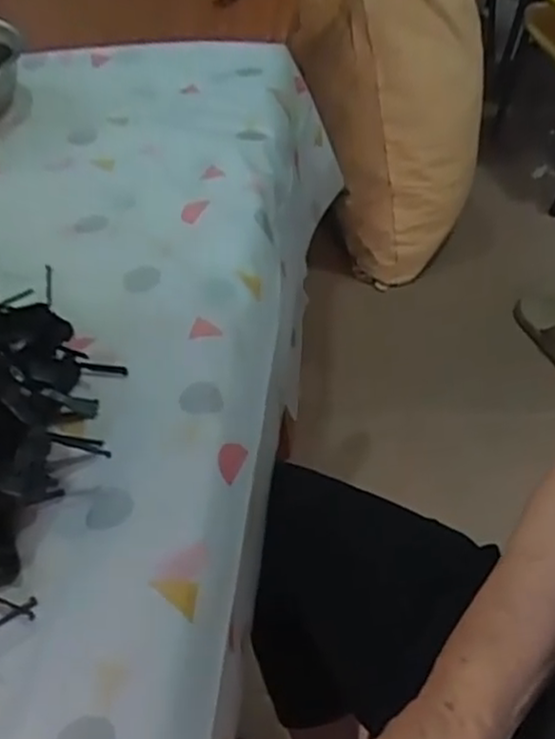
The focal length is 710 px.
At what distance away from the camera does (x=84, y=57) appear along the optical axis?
891 mm

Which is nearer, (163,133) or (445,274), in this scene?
(163,133)

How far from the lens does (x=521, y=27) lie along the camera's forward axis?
1.554 meters

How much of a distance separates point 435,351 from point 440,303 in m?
0.124

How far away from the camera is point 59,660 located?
1.286 feet

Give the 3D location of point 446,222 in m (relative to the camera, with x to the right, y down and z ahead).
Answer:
(0.339, -0.287, 1.428)

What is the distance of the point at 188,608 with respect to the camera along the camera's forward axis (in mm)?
411

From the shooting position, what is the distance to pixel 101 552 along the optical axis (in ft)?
1.421

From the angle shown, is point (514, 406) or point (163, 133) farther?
point (514, 406)

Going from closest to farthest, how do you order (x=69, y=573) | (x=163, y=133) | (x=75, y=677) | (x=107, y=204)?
1. (x=75, y=677)
2. (x=69, y=573)
3. (x=107, y=204)
4. (x=163, y=133)

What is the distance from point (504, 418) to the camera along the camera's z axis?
1.188m

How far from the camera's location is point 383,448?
1.203m

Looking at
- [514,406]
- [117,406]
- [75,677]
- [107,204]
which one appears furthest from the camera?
[514,406]

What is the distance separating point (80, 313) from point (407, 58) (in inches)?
34.22

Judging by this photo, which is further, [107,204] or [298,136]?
[298,136]

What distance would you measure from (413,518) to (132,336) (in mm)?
277

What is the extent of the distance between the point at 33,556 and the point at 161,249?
29.2 cm

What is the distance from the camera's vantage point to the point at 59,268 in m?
0.629

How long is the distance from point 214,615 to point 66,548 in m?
0.101

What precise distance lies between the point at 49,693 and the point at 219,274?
1.154 feet

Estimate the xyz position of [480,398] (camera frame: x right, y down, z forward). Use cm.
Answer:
(35.8, 5.4, 122.4)

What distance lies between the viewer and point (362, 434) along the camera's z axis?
1.213m

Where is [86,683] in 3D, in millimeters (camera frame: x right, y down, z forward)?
(-103, 171, 381)
